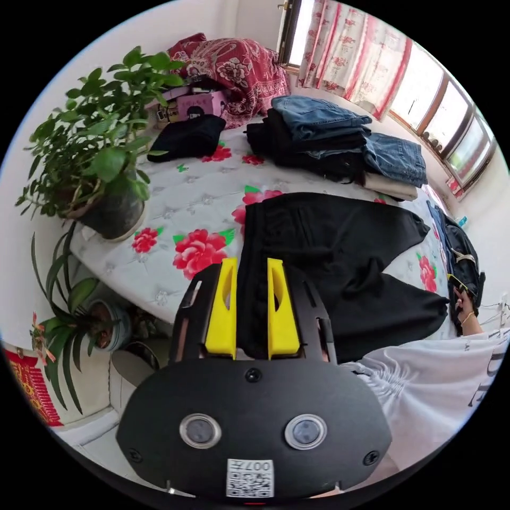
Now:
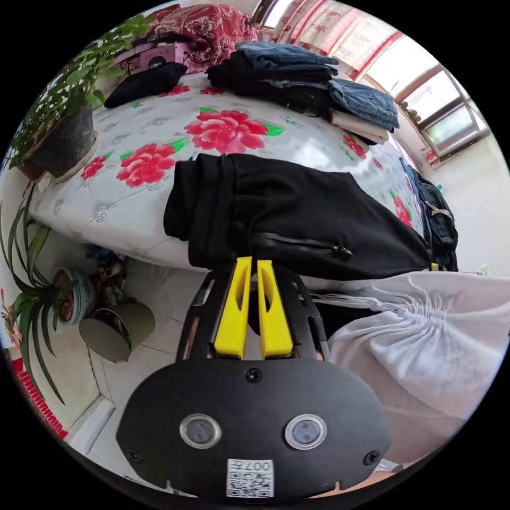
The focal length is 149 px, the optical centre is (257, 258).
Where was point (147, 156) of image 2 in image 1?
[200, 245]
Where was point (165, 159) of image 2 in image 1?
[217, 252]
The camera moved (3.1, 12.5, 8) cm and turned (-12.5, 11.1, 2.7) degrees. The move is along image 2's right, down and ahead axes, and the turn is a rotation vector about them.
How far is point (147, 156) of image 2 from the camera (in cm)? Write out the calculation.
Match in image 1: (200, 245)
Lens distortion: too large to triangulate
Depth by eye ≈ 22.6 cm
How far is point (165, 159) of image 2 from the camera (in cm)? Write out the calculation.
Match in image 1: (217, 252)
Lens distortion: too large to triangulate
Depth by eye ≈ 23.6 cm
